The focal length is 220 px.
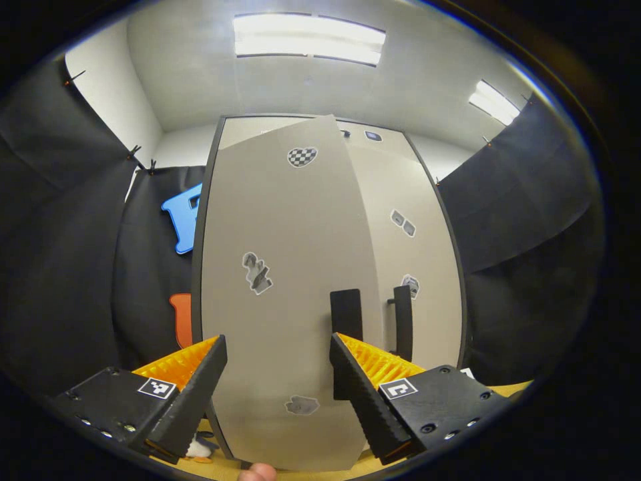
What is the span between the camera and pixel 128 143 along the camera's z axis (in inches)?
37.01

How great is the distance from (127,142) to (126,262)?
1.204 meters

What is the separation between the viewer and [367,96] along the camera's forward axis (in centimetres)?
154.0

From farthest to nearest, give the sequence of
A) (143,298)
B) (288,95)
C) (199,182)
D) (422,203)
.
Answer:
(288,95), (199,182), (143,298), (422,203)

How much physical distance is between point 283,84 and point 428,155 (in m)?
1.578

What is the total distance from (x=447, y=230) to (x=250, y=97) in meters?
1.928

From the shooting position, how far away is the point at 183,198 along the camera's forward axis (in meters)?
0.780

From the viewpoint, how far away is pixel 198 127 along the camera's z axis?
5.037ft

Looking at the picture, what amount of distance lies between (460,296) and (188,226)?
93.8 cm

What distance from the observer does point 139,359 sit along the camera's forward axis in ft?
1.504

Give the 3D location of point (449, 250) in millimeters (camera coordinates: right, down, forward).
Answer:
(259, 20, 369)

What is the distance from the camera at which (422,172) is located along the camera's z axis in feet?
1.390

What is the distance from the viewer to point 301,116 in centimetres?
47.8

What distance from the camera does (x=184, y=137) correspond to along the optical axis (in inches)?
57.99

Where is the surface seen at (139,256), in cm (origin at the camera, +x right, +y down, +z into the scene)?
(-70.3, 7.2, 61.2)

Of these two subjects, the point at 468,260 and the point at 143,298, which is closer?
the point at 143,298

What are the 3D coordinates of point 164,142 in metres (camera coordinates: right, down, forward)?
(-1.414, -1.082, 1.411)

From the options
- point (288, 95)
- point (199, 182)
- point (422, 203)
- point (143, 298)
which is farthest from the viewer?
point (288, 95)

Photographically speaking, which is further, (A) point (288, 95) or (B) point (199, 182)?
(A) point (288, 95)

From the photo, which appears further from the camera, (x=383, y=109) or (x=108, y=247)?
(x=383, y=109)

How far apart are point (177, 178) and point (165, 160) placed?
944 millimetres

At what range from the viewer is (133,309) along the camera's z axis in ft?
1.723

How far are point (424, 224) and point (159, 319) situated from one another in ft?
2.882
